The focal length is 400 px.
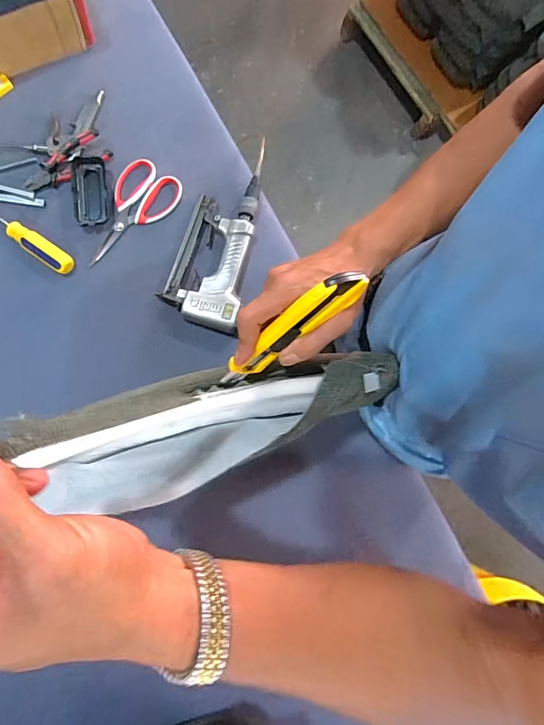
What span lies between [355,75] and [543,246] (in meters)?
1.566

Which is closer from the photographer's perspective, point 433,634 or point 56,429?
point 56,429

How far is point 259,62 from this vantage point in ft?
4.788

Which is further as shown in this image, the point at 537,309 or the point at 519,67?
the point at 519,67

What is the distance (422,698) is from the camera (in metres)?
0.245

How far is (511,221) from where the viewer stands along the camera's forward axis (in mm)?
256

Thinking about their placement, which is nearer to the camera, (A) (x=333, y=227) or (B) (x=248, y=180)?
(B) (x=248, y=180)

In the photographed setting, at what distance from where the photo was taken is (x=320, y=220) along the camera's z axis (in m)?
1.454

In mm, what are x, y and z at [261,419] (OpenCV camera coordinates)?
(-19, 52, 404)

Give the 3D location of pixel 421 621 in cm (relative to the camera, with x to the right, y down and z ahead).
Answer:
(8.0, 14.6, 25.9)

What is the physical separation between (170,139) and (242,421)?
1.726 ft

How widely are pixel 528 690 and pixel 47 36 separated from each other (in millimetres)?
902

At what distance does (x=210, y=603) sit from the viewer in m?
0.200

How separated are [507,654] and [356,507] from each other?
36.9cm

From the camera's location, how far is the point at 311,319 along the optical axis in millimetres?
337

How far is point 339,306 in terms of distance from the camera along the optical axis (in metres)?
0.333

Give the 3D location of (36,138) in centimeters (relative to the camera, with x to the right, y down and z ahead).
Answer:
(-39.3, -37.3, 56.6)

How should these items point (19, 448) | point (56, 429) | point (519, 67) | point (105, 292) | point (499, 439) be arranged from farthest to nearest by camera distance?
point (519, 67)
point (105, 292)
point (499, 439)
point (56, 429)
point (19, 448)

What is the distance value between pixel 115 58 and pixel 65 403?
59.8 cm

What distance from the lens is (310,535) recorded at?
60.1 centimetres

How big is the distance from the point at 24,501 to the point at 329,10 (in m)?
2.117

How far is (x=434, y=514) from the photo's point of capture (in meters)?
0.634

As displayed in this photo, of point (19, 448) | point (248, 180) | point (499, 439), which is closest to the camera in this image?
point (19, 448)
